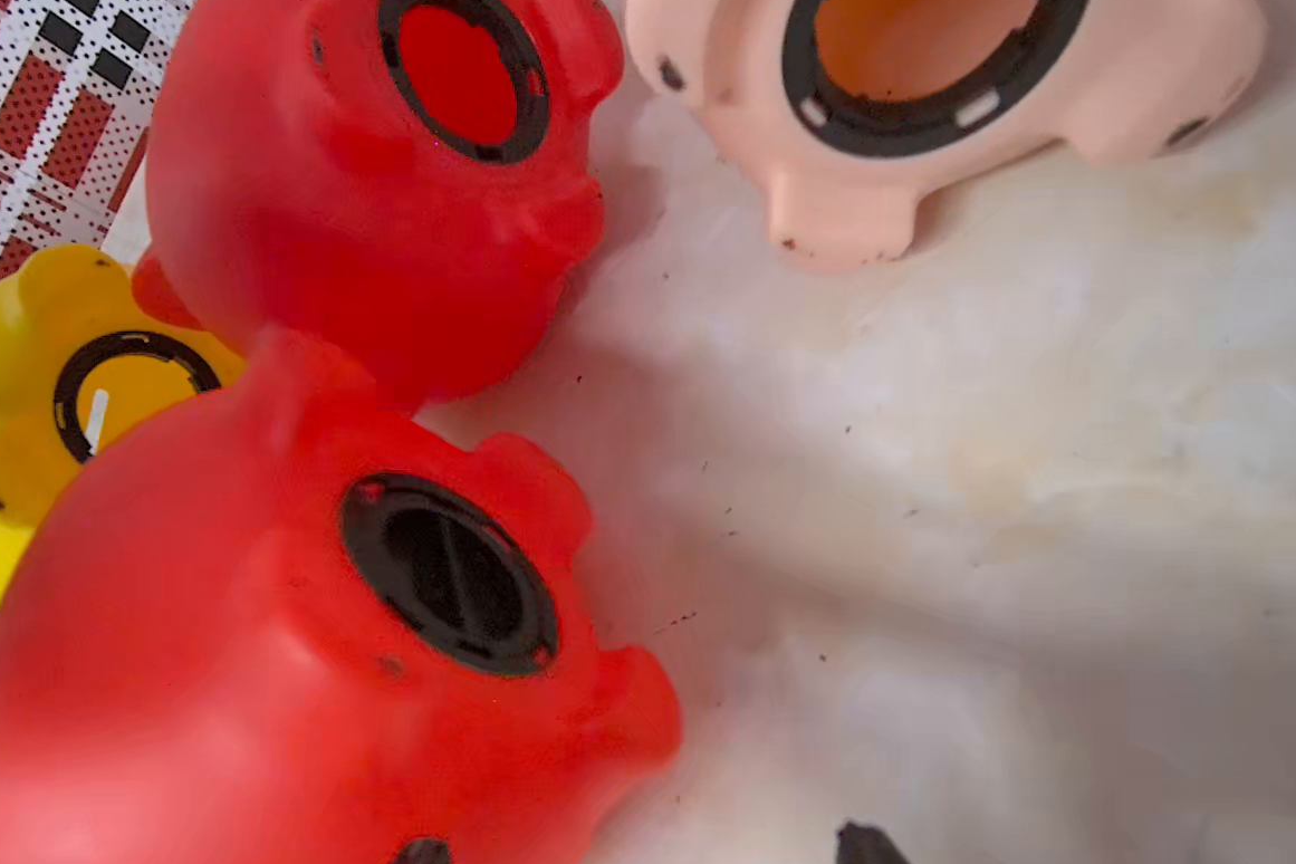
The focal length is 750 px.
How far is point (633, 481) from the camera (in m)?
0.187
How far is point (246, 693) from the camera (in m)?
0.100
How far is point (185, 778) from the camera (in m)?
0.101
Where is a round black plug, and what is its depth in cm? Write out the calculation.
Position in the image: (451, 574)
Opposite edges: (357, 483), (546, 665)
Apparent size = √((546 - 357)² + (665 - 483)²) = 262 px
True size ≈ 4.1 cm
Depth = focal length · true size / apparent size = 750 · 4.1 / 262 = 11.7 cm
